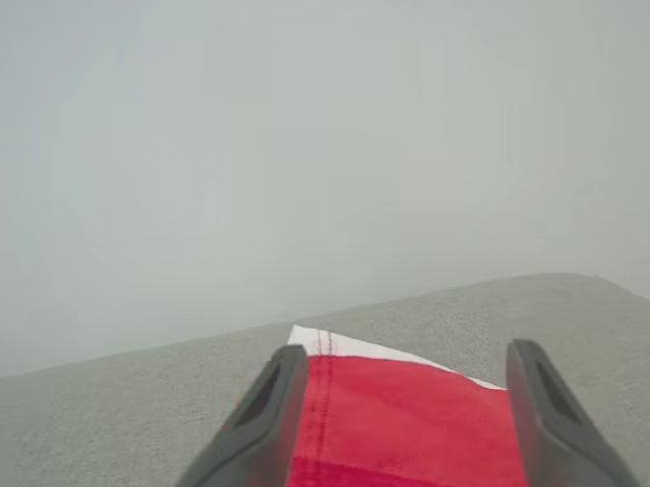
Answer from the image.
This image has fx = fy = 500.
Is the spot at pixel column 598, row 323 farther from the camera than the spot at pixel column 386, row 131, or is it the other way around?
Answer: the spot at pixel column 386, row 131
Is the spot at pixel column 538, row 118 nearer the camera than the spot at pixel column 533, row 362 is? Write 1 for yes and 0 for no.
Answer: 0
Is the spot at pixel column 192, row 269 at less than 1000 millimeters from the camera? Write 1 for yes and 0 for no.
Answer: 1
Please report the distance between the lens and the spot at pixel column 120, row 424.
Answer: 312 millimeters
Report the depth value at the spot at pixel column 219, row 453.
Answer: 78 millimeters
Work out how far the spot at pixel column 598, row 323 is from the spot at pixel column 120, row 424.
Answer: 335 millimeters
